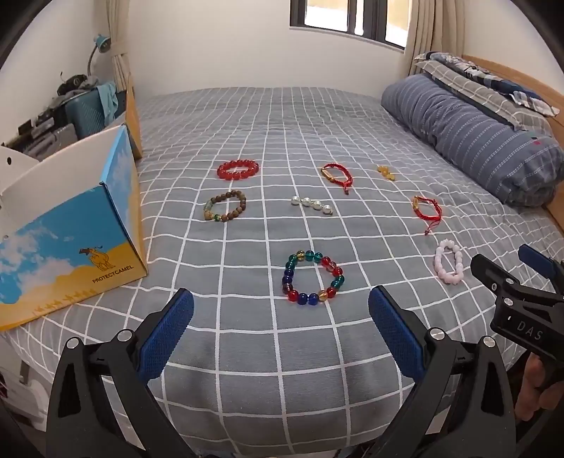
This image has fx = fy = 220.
1. How far off is the surface at <262, 251> from whoever took this picture?
~0.235 metres.
2. How far off is the surface at <112, 285> from whoever took this picture?
~0.177 metres.
3. How far off is the surface at <447, 319> from whoever took this picture?
~0.163 metres.
4. How far off is the surface at <193, 290> from whoever took this picture?
~0.192 metres.
5. How far off is the surface at <130, 156> from whoever took this picture?
~0.272 metres.
